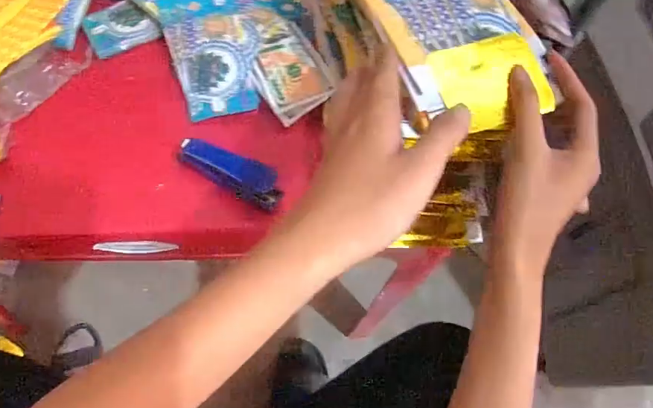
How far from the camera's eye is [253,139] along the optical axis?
398 millimetres

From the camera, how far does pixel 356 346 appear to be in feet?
2.635

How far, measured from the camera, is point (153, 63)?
40.5 centimetres

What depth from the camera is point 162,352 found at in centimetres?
20.1

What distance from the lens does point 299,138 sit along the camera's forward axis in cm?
40.4

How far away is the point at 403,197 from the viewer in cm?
25.0

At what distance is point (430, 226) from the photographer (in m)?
0.391

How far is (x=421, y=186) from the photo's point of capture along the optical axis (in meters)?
0.254
